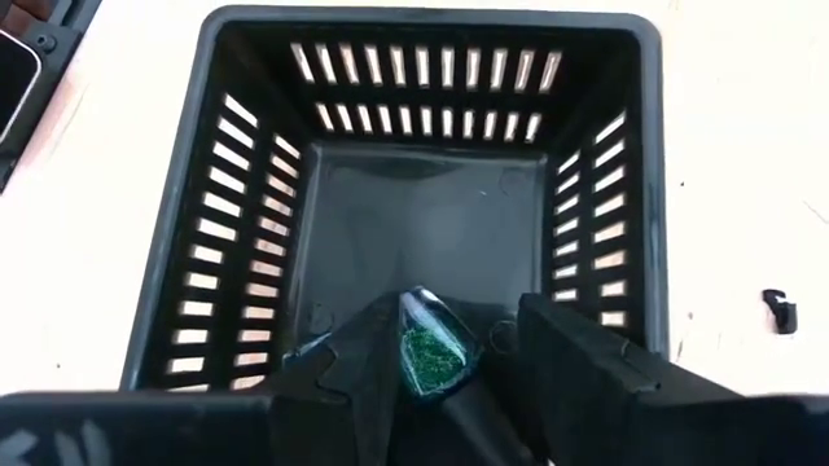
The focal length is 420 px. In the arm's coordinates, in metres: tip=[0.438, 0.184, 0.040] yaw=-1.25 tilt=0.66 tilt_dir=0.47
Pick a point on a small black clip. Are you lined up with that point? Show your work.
Small black clip: at (777, 311)
Going straight down, the gripper lands at: (460, 315)
Error right in the image ≈ 0.099 m
Error up in the image ≈ 0.001 m
Image right, in the arm's axes = (cos(yaw), sin(yaw)) = (cos(-1.25), sin(-1.25)) = (0.315, -0.949)
Image up, in the arm's axes = (-sin(yaw), cos(yaw)) = (0.949, 0.315)
Move = error right × image right + error up × image up = 0.099 × (0.315, -0.949) + 0.001 × (0.949, 0.315) = (0.032, -0.094) m
New position = tip + move = (0.438, 0.184) + (0.032, -0.094) = (0.470, 0.090) m
Length of the move = √(0.032² + (-0.094)²) = 0.099 m
Lined up (within 0.02 m)? 0.099 ≥ 0.02, so no
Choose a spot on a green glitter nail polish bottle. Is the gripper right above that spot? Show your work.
Green glitter nail polish bottle: at (434, 348)
Going straight down, the gripper lands at: (460, 315)
Error right in the image ≈ -0.008 m
Error up in the image ≈ -0.010 m
Image right, in the arm's axes = (cos(yaw), sin(yaw)) = (cos(-1.25), sin(-1.25)) = (0.315, -0.949)
Image up, in the arm's axes = (-sin(yaw), cos(yaw)) = (0.949, 0.315)
Move = error right × image right + error up × image up = -0.008 × (0.315, -0.949) + (-0.010) × (0.949, 0.315) = (-0.012, 0.004) m
New position = tip + move = (0.438, 0.184) + (-0.012, 0.004) = (0.426, 0.188) m
Length of the move = √((-0.012)² + 0.004²) = 0.013 m
Lined up (within 0.02 m)? 0.013 < 0.02, so yes
